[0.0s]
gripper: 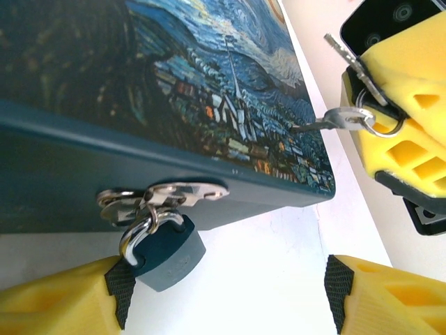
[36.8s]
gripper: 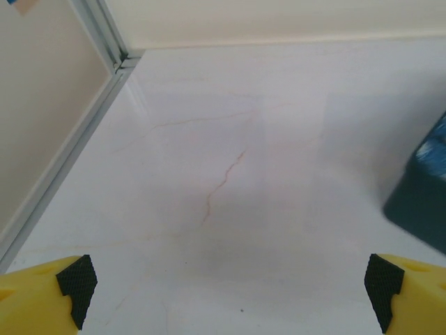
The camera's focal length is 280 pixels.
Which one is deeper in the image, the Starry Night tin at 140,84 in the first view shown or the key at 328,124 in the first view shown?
The key
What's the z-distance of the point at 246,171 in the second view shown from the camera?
287 mm
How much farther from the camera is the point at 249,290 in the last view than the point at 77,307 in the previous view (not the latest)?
155 mm
